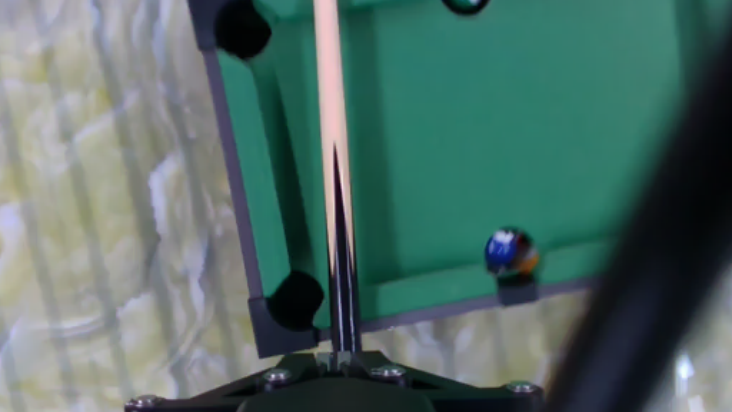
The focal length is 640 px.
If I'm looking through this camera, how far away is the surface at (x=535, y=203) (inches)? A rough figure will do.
17 inches
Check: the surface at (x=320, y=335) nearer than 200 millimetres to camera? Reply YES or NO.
NO
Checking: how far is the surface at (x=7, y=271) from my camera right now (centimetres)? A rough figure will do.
47 centimetres
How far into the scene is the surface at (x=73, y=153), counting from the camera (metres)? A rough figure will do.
0.47 metres
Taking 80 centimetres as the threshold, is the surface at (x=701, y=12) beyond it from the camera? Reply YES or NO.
NO
